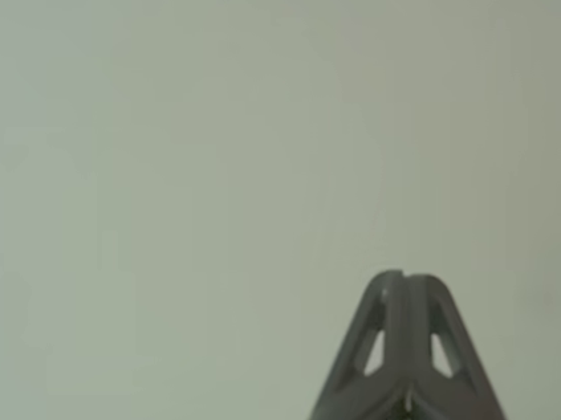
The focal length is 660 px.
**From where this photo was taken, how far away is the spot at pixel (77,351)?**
77.0 cm

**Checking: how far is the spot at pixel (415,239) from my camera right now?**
69.3 cm

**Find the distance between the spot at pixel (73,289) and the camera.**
73.6 cm

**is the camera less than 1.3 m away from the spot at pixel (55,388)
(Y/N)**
Y

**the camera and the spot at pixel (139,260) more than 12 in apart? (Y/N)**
Y

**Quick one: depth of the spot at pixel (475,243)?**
68.9 cm

